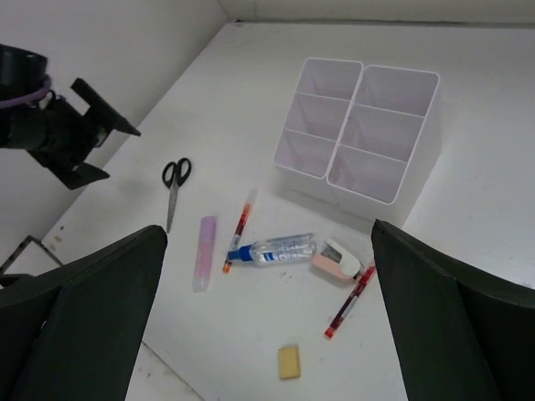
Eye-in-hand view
Query: Looking at the image, is the yellow eraser @ [290, 369] situated on the gripper's left or right? Return JSON.
Result: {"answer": "right"}
Query: What's the distance from the claw tips to the red pen @ [369, 273] (cm)? Return JSON.
Result: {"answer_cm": 32.7}
Query: In this picture, how far from the camera is the yellow eraser @ [290, 369] (cm)? Return JSON.
Result: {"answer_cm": 41.1}
